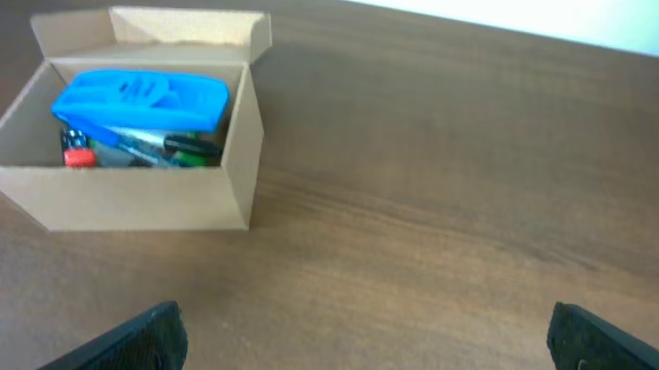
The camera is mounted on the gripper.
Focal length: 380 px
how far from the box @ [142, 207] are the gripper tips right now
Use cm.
~31.8 cm.
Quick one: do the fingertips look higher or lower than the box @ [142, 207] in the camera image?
Lower.
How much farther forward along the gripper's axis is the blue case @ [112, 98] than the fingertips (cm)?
~26.5 cm.
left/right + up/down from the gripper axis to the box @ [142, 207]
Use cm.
20.5 cm left and 9.1 cm down.
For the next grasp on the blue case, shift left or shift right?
Left.
